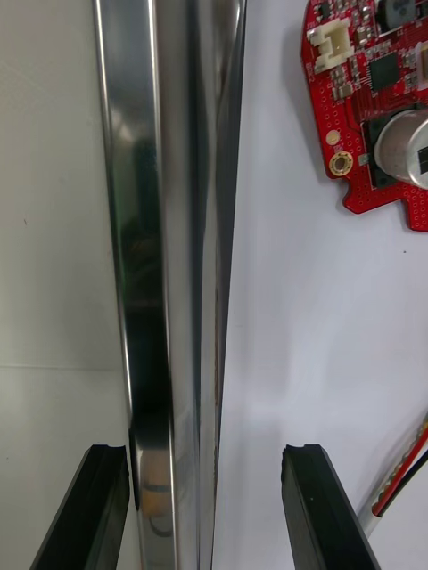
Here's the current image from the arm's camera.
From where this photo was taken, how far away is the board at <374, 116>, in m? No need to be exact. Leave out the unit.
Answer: 0.08
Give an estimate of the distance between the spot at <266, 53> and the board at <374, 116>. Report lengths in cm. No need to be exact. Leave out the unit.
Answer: 3
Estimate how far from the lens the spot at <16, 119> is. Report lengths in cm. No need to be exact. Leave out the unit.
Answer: 9
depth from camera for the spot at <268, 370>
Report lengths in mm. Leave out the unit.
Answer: 114
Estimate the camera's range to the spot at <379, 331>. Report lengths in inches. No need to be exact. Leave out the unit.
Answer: 4
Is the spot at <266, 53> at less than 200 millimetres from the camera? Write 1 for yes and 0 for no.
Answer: 1
